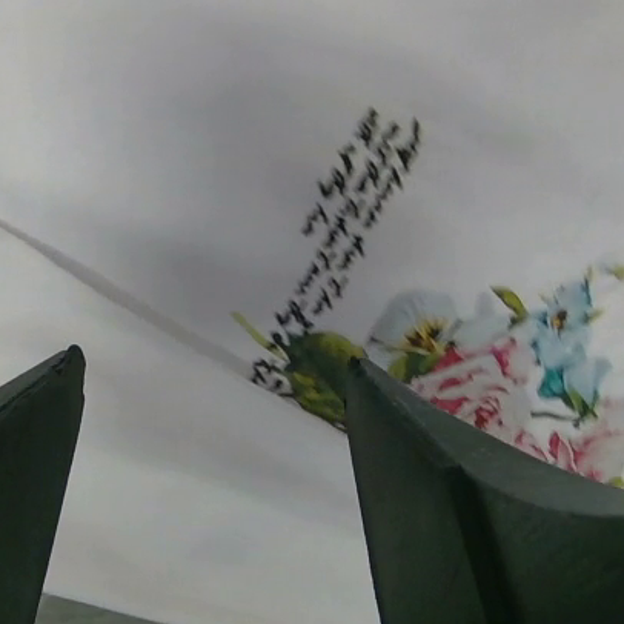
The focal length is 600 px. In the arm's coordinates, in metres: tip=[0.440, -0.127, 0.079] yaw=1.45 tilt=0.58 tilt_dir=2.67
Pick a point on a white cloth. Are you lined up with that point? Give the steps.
White cloth: at (142, 92)
Where the gripper would land: (182, 285)
Error right in the picture ≈ -0.012 m
Error up in the picture ≈ 0.064 m
Picture right, in the arm's axes = (cos(yaw), sin(yaw)) = (cos(1.45), sin(1.45)) = (0.121, 0.993)
Picture up, in the arm's axes = (-sin(yaw), cos(yaw)) = (-0.993, 0.121)
Move = error right · picture right + error up · picture up = -0.012 · (0.121, 0.993) + 0.064 · (-0.993, 0.121) = (-0.065, -0.004) m
Goal = tip + move = (0.440, -0.127) + (-0.065, -0.004) = (0.375, -0.131) m
Length of the move = √((-0.065)² + (-0.004)²) = 0.065 m
Lined up (within 0.02 m)? 0.065 ≥ 0.02, so no
